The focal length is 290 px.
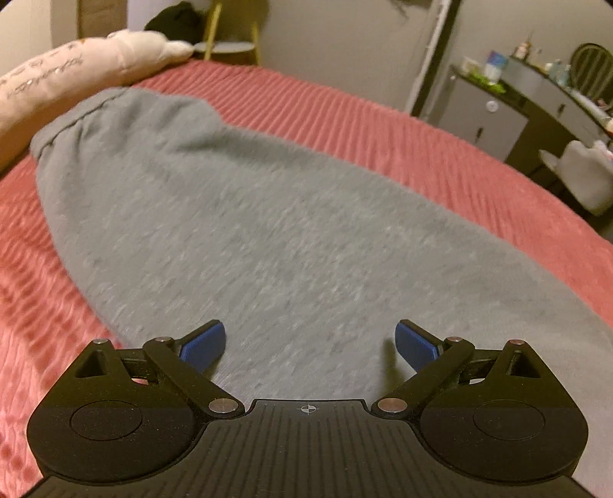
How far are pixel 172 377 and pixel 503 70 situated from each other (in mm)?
1883

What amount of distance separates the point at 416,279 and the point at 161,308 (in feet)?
0.544

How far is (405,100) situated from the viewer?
5.400ft

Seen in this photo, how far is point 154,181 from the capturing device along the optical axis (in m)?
0.211

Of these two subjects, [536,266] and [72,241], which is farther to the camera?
[536,266]

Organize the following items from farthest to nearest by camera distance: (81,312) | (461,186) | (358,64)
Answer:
(358,64), (461,186), (81,312)

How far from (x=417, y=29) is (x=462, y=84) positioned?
24.84 inches

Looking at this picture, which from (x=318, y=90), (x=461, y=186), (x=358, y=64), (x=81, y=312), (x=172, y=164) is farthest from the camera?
(x=358, y=64)

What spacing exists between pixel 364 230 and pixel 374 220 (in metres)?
0.015

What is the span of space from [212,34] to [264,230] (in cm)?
200.5

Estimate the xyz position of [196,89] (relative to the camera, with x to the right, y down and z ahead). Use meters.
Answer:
(-0.185, -0.271, 0.400)

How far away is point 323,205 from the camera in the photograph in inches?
8.60

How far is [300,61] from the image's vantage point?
1726 millimetres

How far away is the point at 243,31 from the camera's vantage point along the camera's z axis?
65.09 inches

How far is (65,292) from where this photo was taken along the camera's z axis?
138 mm

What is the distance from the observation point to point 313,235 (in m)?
0.200

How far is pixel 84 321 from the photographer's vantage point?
0.131 meters

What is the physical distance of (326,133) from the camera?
364mm

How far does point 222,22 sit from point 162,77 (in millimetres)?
1926

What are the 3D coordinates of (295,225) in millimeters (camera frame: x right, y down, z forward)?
(-9, -19, 204)

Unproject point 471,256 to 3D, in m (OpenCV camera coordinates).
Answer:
(0.137, 0.004, 0.213)

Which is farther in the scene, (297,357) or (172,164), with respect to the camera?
(172,164)

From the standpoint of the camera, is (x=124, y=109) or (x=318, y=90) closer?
(x=124, y=109)
